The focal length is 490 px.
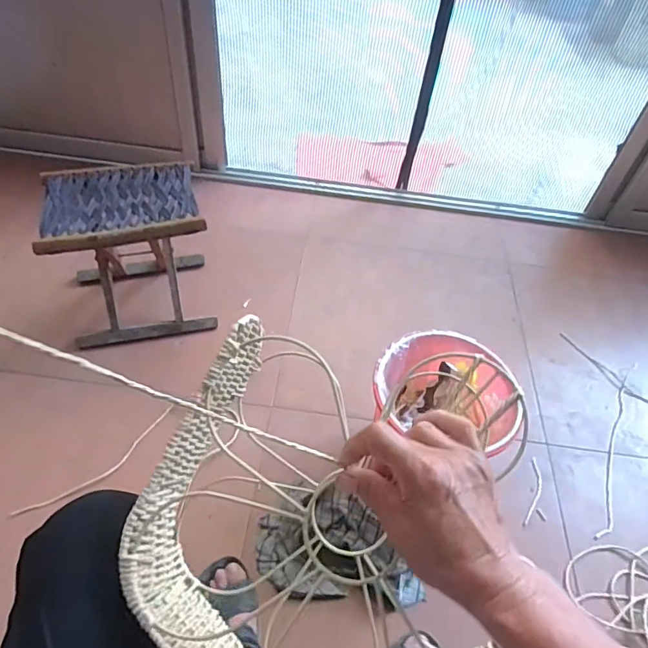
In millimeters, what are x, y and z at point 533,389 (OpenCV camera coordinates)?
(481, 150, 1134)

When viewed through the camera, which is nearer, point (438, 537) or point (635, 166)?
point (438, 537)

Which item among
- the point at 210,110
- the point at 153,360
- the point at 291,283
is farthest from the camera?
the point at 210,110

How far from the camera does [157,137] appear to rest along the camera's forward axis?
4.937 feet

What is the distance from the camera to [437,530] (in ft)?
1.104

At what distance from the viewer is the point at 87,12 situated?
4.279ft

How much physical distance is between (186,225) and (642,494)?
3.461 feet

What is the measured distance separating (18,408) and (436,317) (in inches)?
37.41

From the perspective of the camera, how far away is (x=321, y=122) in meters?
1.974

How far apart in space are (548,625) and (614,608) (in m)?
0.719

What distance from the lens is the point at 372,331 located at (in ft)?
3.986

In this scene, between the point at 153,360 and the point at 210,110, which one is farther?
the point at 210,110

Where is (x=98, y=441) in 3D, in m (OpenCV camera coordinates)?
(-0.452, 0.236, 0.989)

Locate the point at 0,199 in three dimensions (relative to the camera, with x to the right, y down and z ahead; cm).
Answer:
(-101.1, -38.9, 154.4)

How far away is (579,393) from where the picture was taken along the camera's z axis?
113.5 cm

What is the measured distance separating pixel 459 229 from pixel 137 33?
3.436ft

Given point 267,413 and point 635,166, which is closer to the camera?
point 267,413

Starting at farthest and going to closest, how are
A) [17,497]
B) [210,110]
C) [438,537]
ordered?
[210,110]
[17,497]
[438,537]

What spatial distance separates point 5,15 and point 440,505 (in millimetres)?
1677

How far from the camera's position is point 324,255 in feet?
4.577

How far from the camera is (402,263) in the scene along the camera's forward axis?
1.374 metres

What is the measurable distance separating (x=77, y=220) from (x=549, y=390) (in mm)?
1080

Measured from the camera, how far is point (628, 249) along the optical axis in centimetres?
151.1
